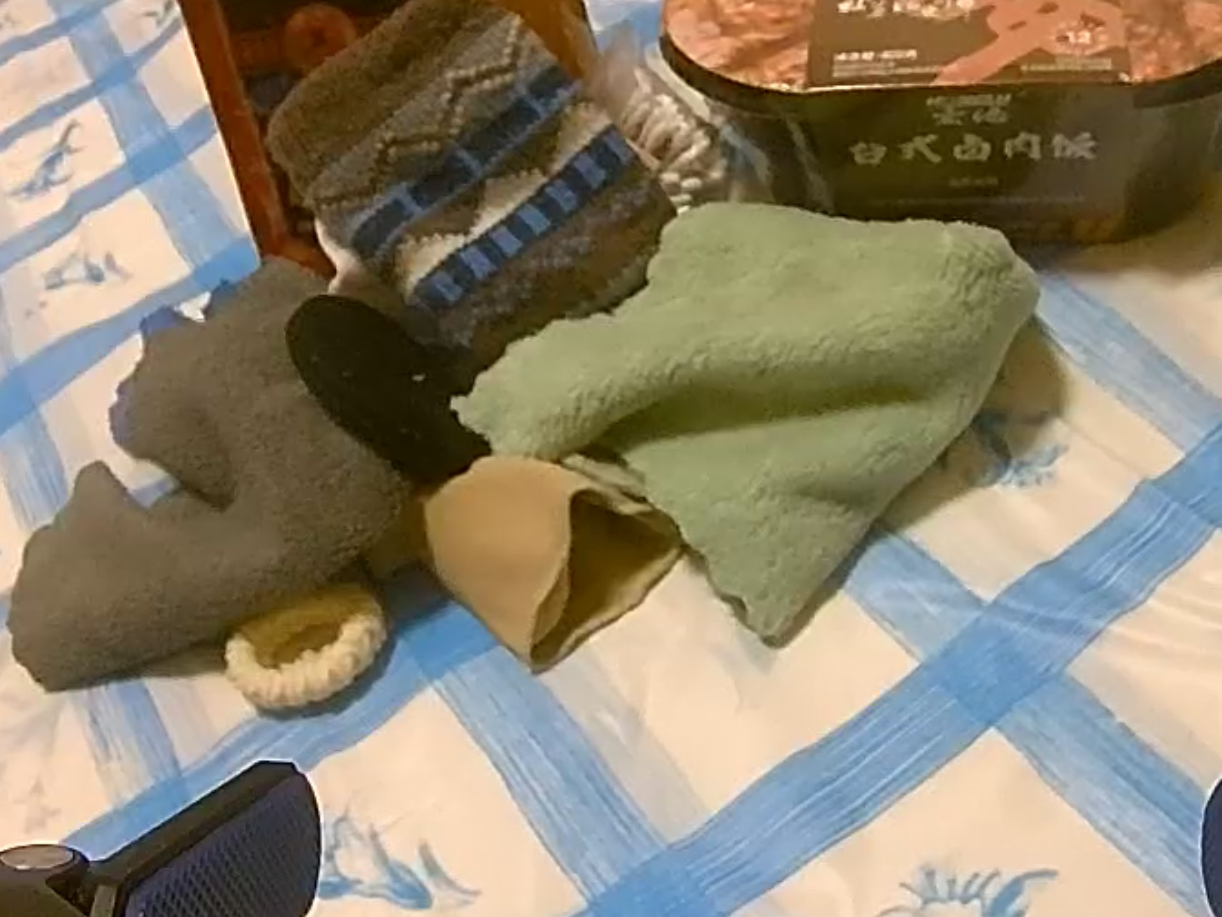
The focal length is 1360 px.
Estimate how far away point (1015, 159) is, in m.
0.43
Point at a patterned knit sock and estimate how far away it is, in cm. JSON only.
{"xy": [475, 159], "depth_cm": 42.0}
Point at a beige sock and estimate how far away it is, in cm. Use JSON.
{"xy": [530, 550], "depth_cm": 38.3}
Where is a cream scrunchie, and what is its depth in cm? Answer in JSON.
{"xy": [306, 650], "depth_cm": 39.5}
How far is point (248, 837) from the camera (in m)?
0.11
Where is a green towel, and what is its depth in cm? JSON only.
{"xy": [784, 377], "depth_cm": 38.3}
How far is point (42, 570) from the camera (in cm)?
42.6
